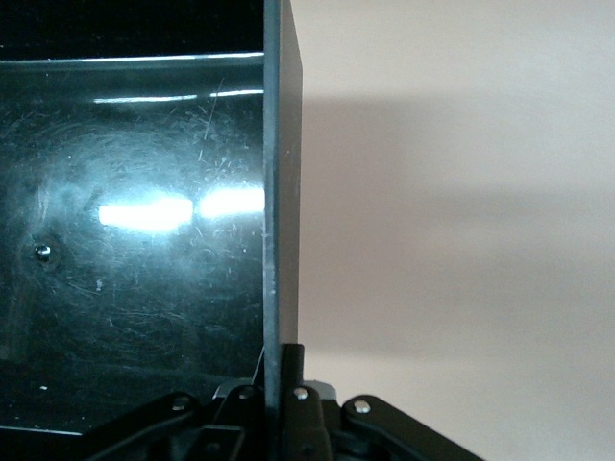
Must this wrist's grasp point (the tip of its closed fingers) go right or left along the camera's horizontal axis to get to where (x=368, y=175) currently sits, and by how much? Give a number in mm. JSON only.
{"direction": "right", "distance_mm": 70}

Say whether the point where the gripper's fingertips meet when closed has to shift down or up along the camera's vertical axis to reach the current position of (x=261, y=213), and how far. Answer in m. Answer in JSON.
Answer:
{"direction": "up", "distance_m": 0.070}

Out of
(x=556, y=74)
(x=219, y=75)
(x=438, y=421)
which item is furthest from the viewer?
(x=438, y=421)

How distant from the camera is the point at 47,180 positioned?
22.7 centimetres

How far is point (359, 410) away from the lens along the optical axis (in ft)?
0.353

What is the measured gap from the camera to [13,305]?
0.764ft

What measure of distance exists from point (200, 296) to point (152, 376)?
5.7cm

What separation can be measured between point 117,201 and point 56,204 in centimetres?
4.0

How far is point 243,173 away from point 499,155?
26.8cm

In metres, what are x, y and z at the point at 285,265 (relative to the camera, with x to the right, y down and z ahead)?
(-0.009, 0.013, 0.141)

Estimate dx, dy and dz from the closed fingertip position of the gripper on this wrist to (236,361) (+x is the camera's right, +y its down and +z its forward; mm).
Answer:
(-32, 16, 53)

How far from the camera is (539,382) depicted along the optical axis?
1.354ft

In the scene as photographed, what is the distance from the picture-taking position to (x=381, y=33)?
0.346 m

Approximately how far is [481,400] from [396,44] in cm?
39.6

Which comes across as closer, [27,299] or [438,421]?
[27,299]

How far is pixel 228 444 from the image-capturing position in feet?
0.292

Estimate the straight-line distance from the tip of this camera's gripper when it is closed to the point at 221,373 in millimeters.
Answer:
72

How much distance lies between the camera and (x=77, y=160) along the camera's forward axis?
0.225 m

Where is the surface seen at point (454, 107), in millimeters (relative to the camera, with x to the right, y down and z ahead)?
(138, -120, 355)

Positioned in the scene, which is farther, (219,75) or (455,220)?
(455,220)

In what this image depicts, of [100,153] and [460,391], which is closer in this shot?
[100,153]

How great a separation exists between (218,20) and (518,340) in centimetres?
41.7

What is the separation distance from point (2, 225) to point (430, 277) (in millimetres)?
365

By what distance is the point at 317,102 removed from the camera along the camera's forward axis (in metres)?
0.367

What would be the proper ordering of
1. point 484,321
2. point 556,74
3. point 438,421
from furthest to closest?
point 438,421, point 484,321, point 556,74

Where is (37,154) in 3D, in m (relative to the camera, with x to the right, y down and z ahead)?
(-0.167, -0.048, 0.226)

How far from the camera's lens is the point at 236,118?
0.706 ft
